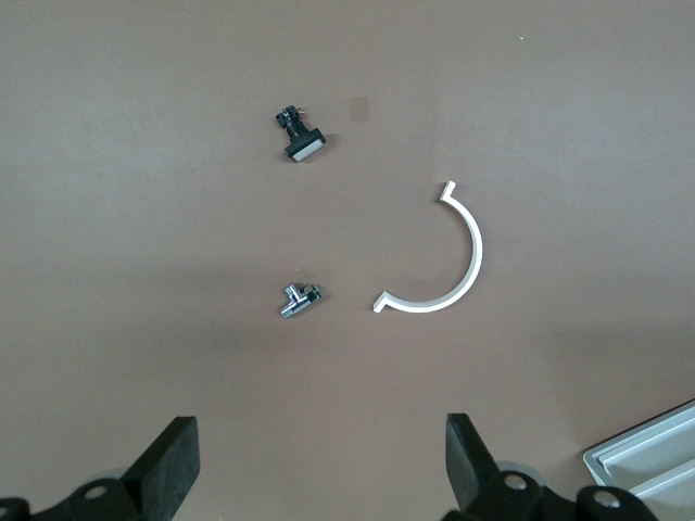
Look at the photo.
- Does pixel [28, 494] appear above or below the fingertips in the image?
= below
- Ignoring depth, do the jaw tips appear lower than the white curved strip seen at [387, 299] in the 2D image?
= yes
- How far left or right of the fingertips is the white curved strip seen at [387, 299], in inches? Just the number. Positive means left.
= -2.3
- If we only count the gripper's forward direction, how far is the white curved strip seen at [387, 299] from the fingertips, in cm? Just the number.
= 39.5
